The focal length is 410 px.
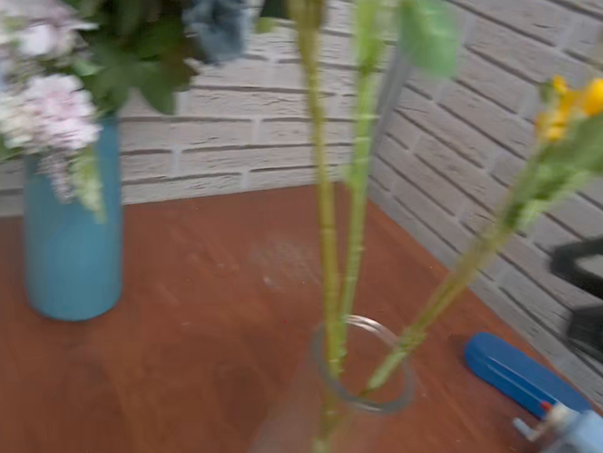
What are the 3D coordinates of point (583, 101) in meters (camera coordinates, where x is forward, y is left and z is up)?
(0.214, -0.131, 0.053)

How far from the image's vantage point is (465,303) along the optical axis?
0.70 m

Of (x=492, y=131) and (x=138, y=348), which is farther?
(x=492, y=131)

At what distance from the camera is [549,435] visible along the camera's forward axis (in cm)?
46.1

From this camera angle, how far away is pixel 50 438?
32.8 centimetres

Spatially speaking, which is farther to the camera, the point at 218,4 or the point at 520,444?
the point at 520,444

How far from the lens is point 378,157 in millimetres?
920

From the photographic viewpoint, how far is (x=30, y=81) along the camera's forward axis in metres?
0.24

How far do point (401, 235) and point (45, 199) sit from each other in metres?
0.61

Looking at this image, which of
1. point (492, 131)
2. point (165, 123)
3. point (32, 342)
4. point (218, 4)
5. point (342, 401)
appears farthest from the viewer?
point (492, 131)

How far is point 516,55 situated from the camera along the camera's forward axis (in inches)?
27.34

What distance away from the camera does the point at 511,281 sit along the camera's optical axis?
0.73 metres

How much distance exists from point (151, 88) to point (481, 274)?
652mm

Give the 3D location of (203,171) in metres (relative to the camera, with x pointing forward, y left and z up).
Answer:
(0.708, 0.170, 0.084)

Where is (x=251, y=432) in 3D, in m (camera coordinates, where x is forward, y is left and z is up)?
(0.396, 0.052, -0.195)

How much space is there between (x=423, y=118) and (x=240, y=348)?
564 mm

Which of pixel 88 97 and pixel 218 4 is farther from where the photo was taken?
pixel 218 4

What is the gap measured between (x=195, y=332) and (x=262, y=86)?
0.40 metres

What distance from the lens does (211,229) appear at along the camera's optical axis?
0.63 metres

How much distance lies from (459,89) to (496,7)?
4.61 inches

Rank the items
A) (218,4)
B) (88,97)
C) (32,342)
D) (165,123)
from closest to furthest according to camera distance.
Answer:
1. (88,97)
2. (218,4)
3. (32,342)
4. (165,123)

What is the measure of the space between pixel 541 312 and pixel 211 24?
659 millimetres

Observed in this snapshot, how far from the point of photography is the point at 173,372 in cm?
41.9
